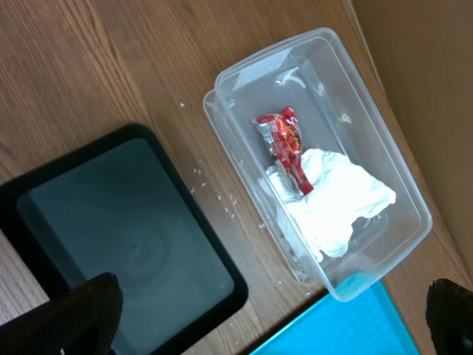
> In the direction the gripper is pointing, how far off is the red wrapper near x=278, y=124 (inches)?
Roughly 15.1 inches.
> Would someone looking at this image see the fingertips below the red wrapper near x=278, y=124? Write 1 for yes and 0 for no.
1.
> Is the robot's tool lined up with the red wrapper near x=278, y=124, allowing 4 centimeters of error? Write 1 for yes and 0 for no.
0
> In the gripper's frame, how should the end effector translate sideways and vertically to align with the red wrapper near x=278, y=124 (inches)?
Right by 0.1 inches, down by 2.5 inches.
